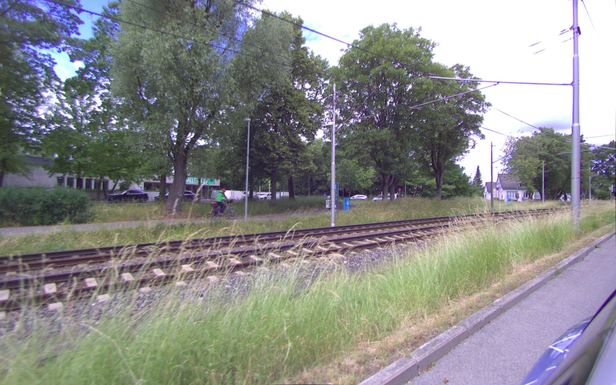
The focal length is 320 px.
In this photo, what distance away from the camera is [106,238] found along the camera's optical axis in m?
13.4

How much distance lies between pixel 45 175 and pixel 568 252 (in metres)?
54.4

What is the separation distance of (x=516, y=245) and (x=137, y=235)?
45.8 ft

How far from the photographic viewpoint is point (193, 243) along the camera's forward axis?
11299 mm

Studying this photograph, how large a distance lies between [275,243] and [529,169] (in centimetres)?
5187

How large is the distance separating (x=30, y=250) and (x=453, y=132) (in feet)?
122

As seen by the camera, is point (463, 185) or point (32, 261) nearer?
point (32, 261)

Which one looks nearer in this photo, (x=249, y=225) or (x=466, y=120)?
(x=249, y=225)

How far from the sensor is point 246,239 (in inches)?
499

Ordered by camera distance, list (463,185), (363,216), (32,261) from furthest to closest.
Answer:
(463,185), (363,216), (32,261)

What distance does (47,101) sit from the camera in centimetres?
3189

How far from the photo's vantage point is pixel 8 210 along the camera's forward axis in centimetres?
1457

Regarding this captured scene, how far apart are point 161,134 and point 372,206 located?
677 inches

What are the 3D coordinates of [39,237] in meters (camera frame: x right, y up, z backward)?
(-9.77, -1.72, -11.79)

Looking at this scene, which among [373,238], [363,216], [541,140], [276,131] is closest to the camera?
[373,238]

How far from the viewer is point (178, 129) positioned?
62.4ft

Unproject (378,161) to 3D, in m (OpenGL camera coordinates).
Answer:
(6.92, 2.46, -29.50)

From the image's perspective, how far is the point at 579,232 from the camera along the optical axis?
33.9 ft

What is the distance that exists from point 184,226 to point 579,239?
50.4ft

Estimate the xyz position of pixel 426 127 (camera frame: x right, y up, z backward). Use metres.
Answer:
(11.66, 5.63, -30.29)

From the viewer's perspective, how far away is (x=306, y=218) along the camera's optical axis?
2108 centimetres

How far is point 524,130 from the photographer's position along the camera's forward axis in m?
51.2
